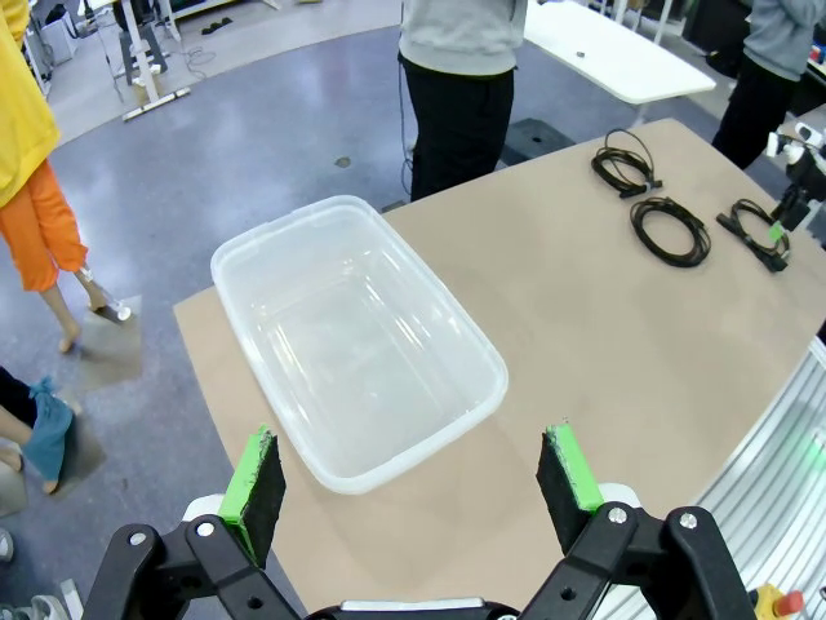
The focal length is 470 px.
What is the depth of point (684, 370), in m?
0.580
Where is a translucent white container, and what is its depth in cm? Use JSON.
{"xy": [374, 368], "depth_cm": 56.5}
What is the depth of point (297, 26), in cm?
324.4
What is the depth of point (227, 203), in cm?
201.1
